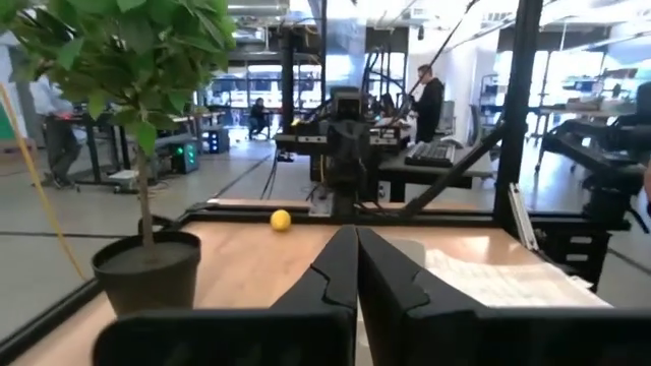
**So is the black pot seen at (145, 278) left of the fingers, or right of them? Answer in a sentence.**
With the gripper as reference, the black pot seen at (145, 278) sits to the left.

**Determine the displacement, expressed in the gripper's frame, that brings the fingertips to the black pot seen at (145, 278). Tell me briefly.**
Go 8.2in to the left, 6.3in down and 7.9in forward.

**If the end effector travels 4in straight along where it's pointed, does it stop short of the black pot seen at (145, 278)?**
yes

